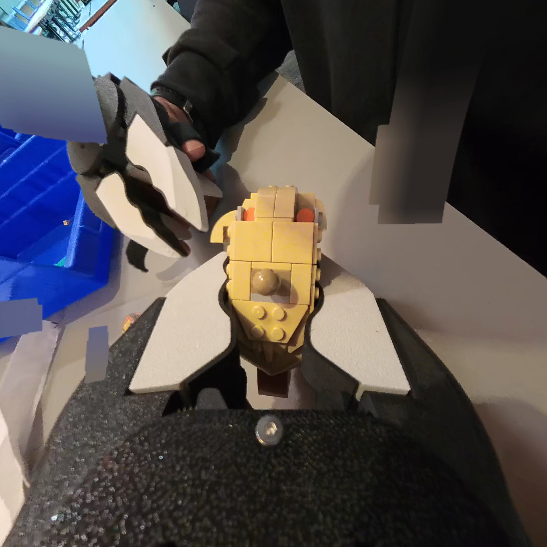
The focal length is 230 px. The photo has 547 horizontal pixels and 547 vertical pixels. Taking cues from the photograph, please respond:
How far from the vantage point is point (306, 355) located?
0.240 ft

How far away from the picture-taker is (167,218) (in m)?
0.19

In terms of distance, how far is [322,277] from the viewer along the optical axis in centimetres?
10.4

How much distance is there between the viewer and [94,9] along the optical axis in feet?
8.51

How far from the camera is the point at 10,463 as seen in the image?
0.22m

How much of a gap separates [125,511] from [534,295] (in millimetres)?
195

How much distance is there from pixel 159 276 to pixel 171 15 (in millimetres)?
1186

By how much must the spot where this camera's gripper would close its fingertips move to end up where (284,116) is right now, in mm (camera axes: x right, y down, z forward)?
(14, -179, 133)

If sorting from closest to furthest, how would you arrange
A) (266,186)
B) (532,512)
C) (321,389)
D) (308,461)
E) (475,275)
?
(308,461)
(321,389)
(532,512)
(475,275)
(266,186)

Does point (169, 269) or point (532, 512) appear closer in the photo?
point (532, 512)

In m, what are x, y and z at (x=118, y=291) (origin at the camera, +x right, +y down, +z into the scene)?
(-0.188, 0.022, 0.279)

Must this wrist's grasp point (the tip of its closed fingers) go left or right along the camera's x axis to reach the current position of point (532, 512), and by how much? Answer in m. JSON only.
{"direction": "right", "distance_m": 0.116}

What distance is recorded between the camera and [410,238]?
167mm

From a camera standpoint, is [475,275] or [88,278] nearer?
[475,275]

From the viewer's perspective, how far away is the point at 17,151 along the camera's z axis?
311mm

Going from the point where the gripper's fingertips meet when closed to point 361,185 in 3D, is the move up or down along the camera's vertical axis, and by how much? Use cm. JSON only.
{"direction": "up", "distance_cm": 6.6}

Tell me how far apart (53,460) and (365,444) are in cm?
6.4

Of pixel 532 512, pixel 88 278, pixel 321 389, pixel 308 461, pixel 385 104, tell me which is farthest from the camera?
pixel 88 278

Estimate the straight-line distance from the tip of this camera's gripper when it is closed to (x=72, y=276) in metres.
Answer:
0.25

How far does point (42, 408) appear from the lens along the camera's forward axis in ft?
0.84

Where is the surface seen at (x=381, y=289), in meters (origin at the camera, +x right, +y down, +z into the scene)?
(0.076, 0.011, 0.162)

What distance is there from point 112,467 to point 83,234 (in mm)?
312

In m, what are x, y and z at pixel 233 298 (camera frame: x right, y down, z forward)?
(-0.016, 0.010, 0.093)

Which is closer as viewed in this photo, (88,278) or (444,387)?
(444,387)

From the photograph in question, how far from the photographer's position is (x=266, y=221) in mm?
90

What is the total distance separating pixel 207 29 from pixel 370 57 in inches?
6.86

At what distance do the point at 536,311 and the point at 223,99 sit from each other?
319 millimetres
